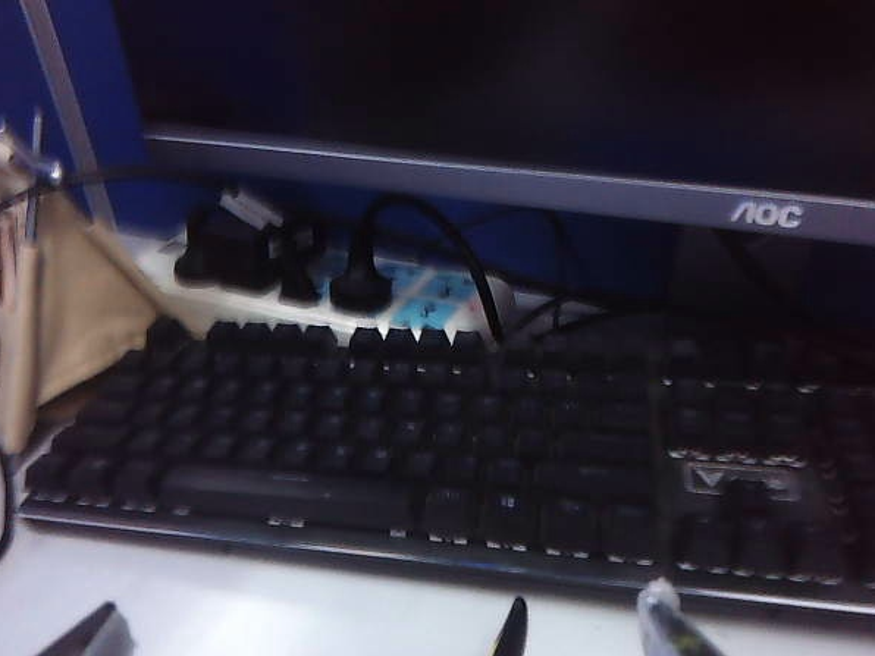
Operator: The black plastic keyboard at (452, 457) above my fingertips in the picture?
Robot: yes
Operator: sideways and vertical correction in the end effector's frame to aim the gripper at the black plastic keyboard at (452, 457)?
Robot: right by 0.9 cm; down by 10.4 cm
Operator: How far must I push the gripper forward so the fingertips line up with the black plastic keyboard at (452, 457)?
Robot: approx. 15.4 cm
